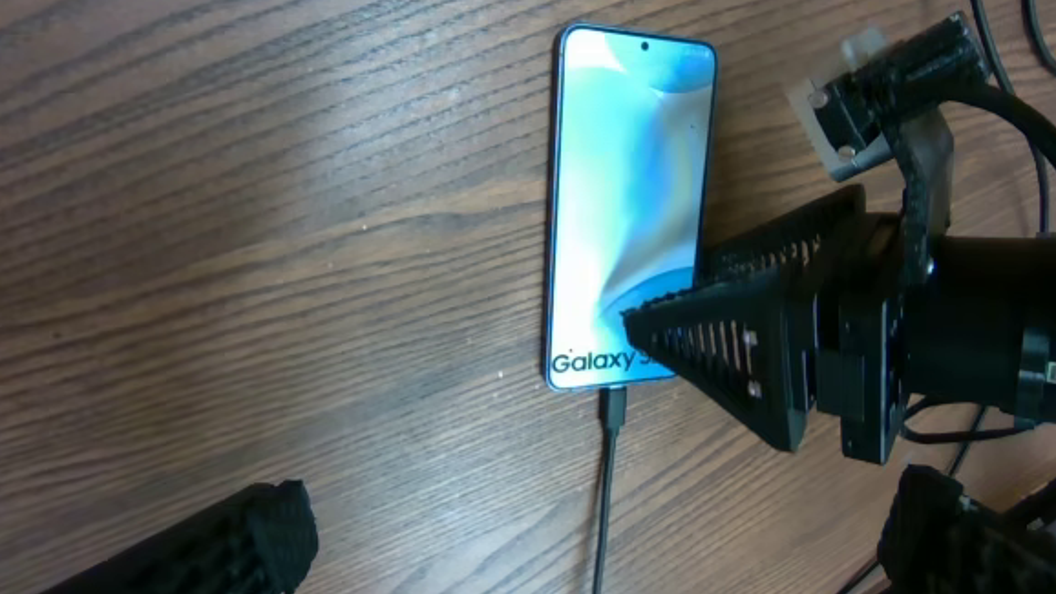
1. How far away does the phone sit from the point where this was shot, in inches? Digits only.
9.8
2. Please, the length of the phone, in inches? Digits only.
6.1
